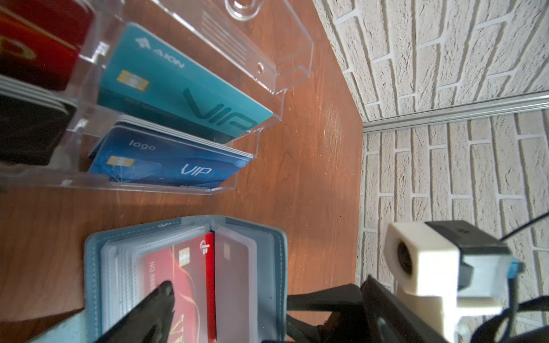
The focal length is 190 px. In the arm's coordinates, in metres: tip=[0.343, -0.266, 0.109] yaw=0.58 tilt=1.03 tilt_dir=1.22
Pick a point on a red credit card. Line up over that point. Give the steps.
Red credit card: pixel (181, 263)
Spot straight below the gripper: (182, 259)
Offset right in the picture ~ -0.001 m
Offset up in the picture ~ -0.003 m
Picture right, in the arm's axes = (cos(yaw), sin(yaw)) = (cos(0.58), sin(0.58)) = (0.836, 0.548)
Picture up, in the arm's axes = (-sin(yaw), cos(yaw)) = (-0.548, 0.836)
Move = offset right * picture right + offset up * picture up = -0.001 * (0.836, 0.548) + (-0.003) * (-0.548, 0.836) = (0.001, -0.003) m
New position = tip + move = (0.343, -0.266) + (0.001, -0.003) = (0.344, -0.269) m
Length of the move = sqrt(0.001**2 + (-0.003)**2) = 0.003 m
Lined up already (within 0.02 m)? 0.003 < 0.02, so yes
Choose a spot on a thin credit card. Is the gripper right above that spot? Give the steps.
Thin credit card: pixel (157, 86)
Spot straight below the gripper: (182, 259)
Offset right in the picture ~ -0.038 m
Offset up in the picture ~ 0.092 m
Picture right, in the arm's axes = (cos(yaw), sin(yaw)) = (cos(0.58), sin(0.58)) = (0.836, 0.548)
Picture up, in the arm's axes = (-sin(yaw), cos(yaw)) = (-0.548, 0.836)
Move = offset right * picture right + offset up * picture up = -0.038 * (0.836, 0.548) + 0.092 * (-0.548, 0.836) = (-0.082, 0.056) m
New position = tip + move = (0.343, -0.266) + (-0.082, 0.056) = (0.261, -0.210) m
Length of the move = sqrt((-0.082)**2 + 0.056**2) = 0.099 m
Lined up (within 0.02 m)? 0.099 >= 0.02, so no
